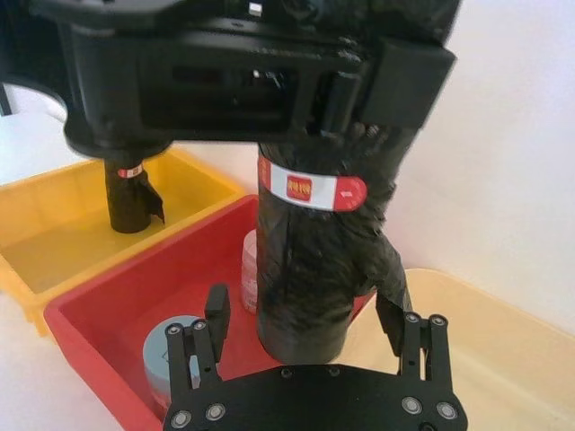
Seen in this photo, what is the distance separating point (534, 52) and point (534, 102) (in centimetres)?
3.3

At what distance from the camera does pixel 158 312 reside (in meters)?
0.346

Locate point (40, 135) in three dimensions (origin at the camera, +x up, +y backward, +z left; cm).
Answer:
(13.3, -57.8, 41.1)

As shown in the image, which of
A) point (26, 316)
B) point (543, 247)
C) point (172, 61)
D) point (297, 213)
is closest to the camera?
point (172, 61)

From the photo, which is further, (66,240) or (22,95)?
(22,95)

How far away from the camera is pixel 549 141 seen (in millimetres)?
250

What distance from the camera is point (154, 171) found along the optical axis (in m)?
0.488

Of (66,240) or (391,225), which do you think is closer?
(391,225)

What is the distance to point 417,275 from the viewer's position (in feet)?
1.122

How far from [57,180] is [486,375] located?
499 mm

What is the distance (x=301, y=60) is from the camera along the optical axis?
0.249 ft

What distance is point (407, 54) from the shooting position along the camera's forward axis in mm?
84

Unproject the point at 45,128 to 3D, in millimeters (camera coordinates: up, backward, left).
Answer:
(148, -595, 415)

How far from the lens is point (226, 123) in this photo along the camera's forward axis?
79mm

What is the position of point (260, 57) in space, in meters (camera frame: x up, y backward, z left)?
(0.033, -0.072, 0.006)

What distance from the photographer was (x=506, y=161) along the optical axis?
0.894ft

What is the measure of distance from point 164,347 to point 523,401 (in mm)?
323

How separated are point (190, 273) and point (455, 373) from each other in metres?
0.282

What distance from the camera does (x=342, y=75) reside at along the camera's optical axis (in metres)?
0.081

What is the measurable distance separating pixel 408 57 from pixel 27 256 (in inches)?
17.29

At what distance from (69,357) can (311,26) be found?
10.10 inches

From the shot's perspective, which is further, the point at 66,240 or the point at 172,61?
the point at 66,240

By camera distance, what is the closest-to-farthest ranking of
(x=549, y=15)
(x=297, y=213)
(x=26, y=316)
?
1. (x=297, y=213)
2. (x=549, y=15)
3. (x=26, y=316)
